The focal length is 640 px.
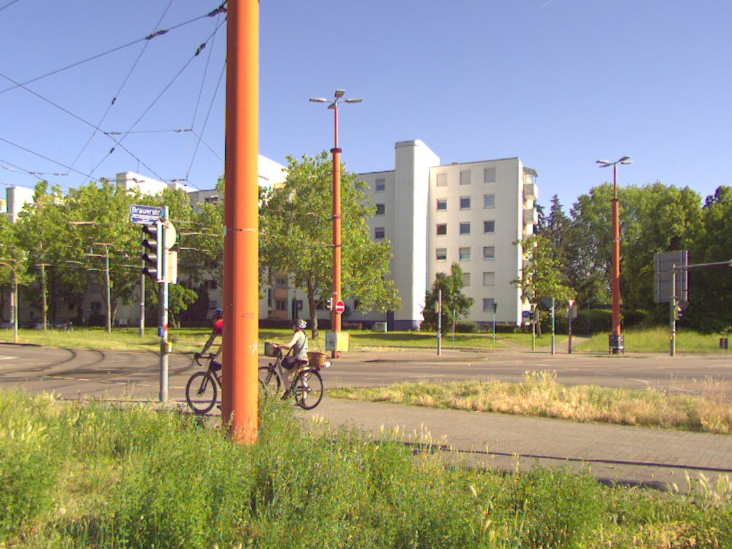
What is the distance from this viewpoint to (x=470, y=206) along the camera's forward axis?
74.5 metres

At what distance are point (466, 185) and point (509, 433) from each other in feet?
221

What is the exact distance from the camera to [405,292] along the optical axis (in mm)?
72051

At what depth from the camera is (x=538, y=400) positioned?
1188cm

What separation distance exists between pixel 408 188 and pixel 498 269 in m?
13.1

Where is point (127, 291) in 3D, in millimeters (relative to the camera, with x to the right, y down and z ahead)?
(-28035, 1815, 71803)

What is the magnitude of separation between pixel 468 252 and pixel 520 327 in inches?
501

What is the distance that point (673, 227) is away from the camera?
3123 inches

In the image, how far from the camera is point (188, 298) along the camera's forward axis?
74.5 metres

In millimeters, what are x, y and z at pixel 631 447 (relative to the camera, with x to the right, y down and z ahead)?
(3241, 2066, 8322)

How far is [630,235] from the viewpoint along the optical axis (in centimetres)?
8284

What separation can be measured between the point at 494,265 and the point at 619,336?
1930 centimetres

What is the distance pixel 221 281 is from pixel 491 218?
6820cm

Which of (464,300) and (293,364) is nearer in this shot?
(293,364)

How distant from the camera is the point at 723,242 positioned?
6360 centimetres

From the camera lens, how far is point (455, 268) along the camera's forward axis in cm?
6305

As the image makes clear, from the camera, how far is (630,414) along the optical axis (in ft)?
35.8

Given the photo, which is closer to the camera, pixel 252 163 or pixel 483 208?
pixel 252 163

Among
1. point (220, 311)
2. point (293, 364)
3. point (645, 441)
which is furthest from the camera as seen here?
point (293, 364)

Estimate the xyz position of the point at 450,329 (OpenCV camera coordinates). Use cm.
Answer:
(798, 518, 6350)

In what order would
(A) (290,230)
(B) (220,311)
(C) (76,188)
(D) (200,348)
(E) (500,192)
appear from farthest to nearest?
(E) (500,192) → (C) (76,188) → (A) (290,230) → (D) (200,348) → (B) (220,311)

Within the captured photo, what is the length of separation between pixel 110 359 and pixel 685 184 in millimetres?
76515
